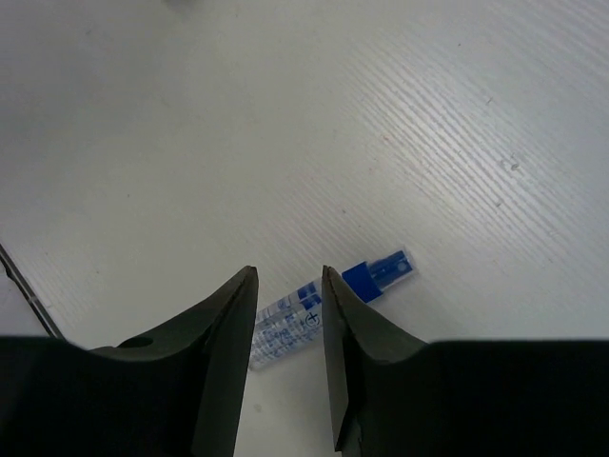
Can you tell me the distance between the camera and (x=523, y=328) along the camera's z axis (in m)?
0.207

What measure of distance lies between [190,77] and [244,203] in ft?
0.345

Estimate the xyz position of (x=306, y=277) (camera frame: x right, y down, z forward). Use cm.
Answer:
(0.1, 2.9, 24.8)

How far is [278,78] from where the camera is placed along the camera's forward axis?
25.4cm

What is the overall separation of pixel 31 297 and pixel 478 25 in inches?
15.90

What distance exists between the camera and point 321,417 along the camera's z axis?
0.805 ft

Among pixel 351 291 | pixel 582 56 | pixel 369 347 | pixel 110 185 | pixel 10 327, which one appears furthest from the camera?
pixel 10 327

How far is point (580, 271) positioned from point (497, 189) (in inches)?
2.42

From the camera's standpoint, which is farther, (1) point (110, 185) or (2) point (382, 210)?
(1) point (110, 185)

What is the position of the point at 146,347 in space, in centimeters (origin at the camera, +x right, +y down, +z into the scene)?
(-3.0, 2.2, 7.0)

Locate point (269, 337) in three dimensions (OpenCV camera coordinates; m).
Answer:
(-0.022, 0.065, 0.237)

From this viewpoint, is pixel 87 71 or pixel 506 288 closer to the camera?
pixel 506 288

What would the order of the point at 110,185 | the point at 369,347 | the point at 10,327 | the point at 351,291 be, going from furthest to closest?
the point at 10,327
the point at 110,185
the point at 351,291
the point at 369,347

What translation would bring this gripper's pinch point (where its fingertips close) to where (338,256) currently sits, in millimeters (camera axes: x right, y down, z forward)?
(28, -2, 92)

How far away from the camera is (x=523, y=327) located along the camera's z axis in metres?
0.207

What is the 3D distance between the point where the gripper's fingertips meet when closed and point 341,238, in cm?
9.7

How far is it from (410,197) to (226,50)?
16.8 cm

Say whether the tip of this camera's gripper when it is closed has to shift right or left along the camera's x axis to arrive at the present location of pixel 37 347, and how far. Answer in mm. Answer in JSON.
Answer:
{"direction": "left", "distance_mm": 18}

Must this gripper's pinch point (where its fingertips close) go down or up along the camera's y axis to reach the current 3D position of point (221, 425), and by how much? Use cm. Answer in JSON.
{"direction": "down", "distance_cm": 3.0}

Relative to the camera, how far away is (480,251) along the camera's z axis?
21.5 centimetres

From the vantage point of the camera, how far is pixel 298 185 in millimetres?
250

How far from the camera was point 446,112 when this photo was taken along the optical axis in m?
0.220

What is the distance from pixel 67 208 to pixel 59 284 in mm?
66

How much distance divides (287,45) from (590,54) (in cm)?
17.6

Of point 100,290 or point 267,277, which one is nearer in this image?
point 267,277

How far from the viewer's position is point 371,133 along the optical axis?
234 millimetres

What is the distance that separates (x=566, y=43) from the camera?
201 mm
